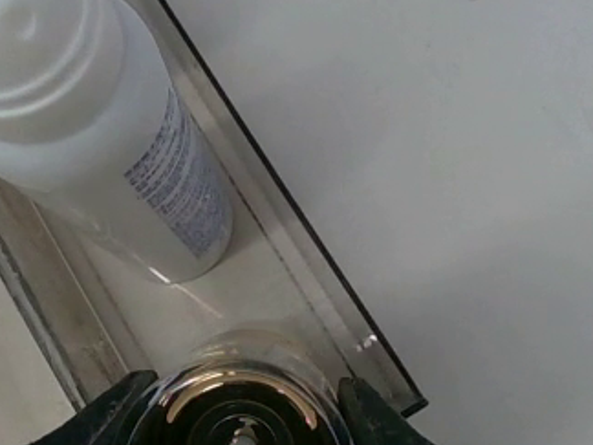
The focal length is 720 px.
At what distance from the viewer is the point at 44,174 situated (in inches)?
5.39

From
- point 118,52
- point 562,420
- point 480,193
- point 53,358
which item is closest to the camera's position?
point 118,52

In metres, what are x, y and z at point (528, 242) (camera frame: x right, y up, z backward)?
(0.081, -0.007, -0.252)

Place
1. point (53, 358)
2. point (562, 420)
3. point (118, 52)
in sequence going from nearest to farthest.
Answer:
point (118, 52)
point (53, 358)
point (562, 420)

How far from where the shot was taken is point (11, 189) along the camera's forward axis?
24.8cm

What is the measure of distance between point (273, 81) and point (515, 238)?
0.10 meters

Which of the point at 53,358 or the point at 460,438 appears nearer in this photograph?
the point at 53,358

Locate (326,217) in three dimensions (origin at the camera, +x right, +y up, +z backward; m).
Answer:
(0.011, 0.001, -0.258)

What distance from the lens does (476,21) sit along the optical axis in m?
0.27

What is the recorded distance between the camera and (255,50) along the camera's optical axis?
0.28 metres

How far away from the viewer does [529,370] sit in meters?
0.24

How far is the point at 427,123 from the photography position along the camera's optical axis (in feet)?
0.87

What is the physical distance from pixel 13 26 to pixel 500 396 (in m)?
0.19

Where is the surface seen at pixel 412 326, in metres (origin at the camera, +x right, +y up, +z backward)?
(0.040, -0.036, -0.247)

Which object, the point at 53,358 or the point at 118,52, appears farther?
the point at 53,358

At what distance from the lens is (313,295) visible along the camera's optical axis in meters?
0.25

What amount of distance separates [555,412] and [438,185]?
8.8cm

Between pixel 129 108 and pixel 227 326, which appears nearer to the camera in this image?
pixel 129 108

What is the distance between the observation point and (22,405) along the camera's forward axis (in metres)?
0.24

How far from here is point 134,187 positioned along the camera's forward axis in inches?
6.12

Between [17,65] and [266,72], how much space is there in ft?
0.54

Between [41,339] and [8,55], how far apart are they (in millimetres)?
102

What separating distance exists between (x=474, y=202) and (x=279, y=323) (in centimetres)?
8.1
